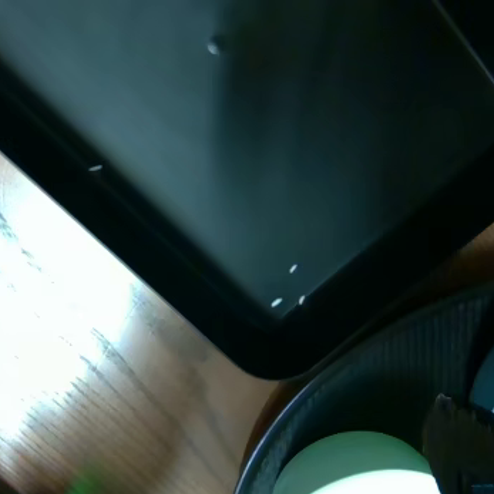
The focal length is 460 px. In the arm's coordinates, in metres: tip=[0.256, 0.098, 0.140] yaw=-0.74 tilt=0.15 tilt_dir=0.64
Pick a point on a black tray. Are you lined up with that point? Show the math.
Black tray: at (360, 121)
Where the gripper would land: (194, 232)
Offset right in the image ≈ 0.081 m
Offset up in the image ≈ 0.056 m
Image right, in the arm's axes = (cos(yaw), sin(yaw)) = (cos(-0.74), sin(-0.74)) = (0.738, -0.674)
Image up, in the arm's axes = (-sin(yaw), cos(yaw)) = (0.674, 0.738)
Move = offset right × image right + offset up × image up = 0.081 × (0.738, -0.674) + 0.056 × (0.674, 0.738) = (0.098, -0.013) m
Target = tip + move = (0.256, 0.098) + (0.098, -0.013) = (0.354, 0.085) m
Length of the move = √(0.098² + (-0.013)²) = 0.099 m
Lined up (within 0.02 m)? 0.099 ≥ 0.02, so no
